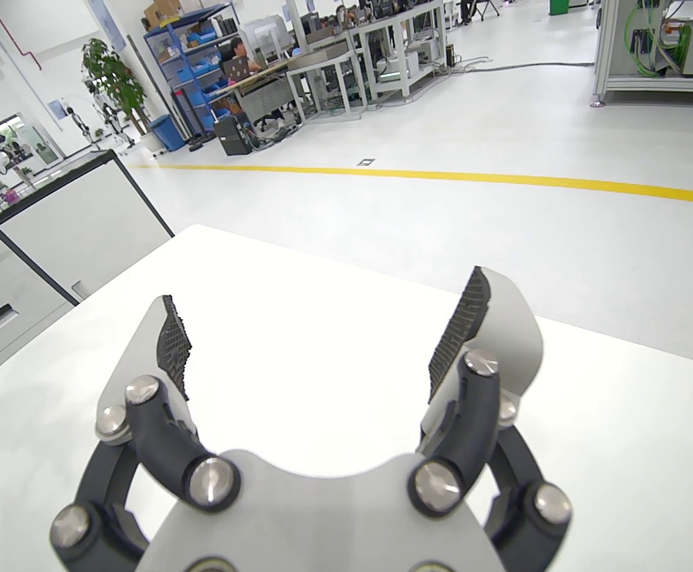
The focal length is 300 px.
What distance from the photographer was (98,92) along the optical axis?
428.3cm

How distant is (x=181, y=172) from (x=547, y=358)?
14.271 ft

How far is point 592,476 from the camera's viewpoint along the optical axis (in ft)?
0.756

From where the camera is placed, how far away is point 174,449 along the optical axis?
0.065m

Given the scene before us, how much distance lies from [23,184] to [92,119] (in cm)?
183.2

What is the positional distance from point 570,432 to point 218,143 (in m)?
5.029

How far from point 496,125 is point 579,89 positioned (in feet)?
3.015

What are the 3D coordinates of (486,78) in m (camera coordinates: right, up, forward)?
(1.534, 2.294, 3.184)

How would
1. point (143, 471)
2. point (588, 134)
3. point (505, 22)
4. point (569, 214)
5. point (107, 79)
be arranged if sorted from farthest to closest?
point (505, 22)
point (107, 79)
point (588, 134)
point (569, 214)
point (143, 471)

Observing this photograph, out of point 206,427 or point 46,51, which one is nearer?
point 206,427

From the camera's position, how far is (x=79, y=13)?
441.6 centimetres

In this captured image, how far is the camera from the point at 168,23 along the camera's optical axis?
3.527 meters

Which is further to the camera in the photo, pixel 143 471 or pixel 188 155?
pixel 188 155

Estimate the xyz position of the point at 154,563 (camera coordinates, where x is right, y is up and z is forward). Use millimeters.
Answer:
(-34, -50, 49)

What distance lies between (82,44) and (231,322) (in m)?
7.549

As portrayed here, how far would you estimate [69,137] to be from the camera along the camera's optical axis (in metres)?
4.822

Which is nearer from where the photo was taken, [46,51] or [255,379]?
[255,379]

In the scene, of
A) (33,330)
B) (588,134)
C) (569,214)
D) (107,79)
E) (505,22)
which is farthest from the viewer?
(505,22)

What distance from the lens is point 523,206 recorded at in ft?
4.959

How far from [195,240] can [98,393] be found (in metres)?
0.419

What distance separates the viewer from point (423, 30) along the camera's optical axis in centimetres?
353.4

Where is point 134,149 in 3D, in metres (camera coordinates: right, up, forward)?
(-4.007, 2.567, 5.228)

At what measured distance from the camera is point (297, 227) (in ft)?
6.282
